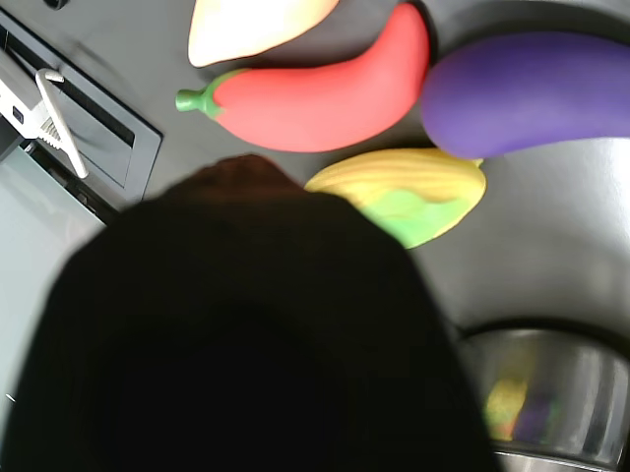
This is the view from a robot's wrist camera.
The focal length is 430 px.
Prompt: Give me the depth of point (586, 253). Measure in cm.
Response: 19.1 cm.

Prompt: How much distance separates the camera from point (580, 356)? Measure in cm.
Response: 22.0 cm.

Prompt: Could you work out the distance between point (586, 253) and the chilli at (325, 93)? Measure in cm.
Response: 16.4 cm.

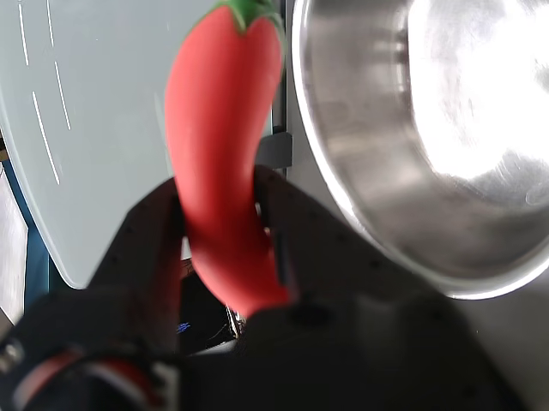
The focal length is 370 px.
Prompt: Give me the depth of point (341, 198). Measure in cm.
Response: 25.0 cm.

Prompt: How much distance separates the camera from point (131, 155)? Measure in cm.
Response: 44.6 cm.

Prompt: Could you work out the distance between point (85, 229) and point (86, 50)? Measure in cm.
Response: 24.7 cm.

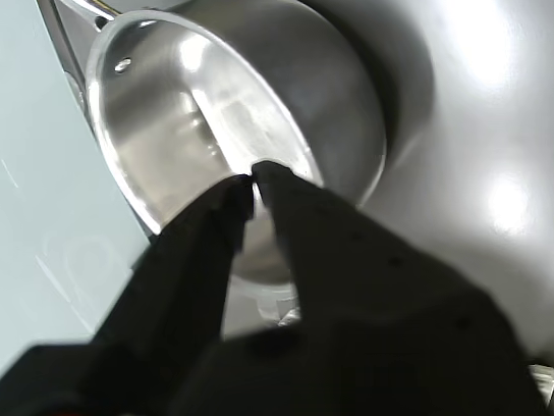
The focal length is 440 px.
Prompt: Give me the depth of the pan at (341, 89). Measure in cm.
Response: 22.9 cm.

Prompt: How much distance separates the camera from point (402, 148)? Measure in cm.
Response: 28.9 cm.

Prompt: Could you work out the distance between point (402, 148) and the pan at (341, 89)? Measure in cm.
Response: 8.2 cm.

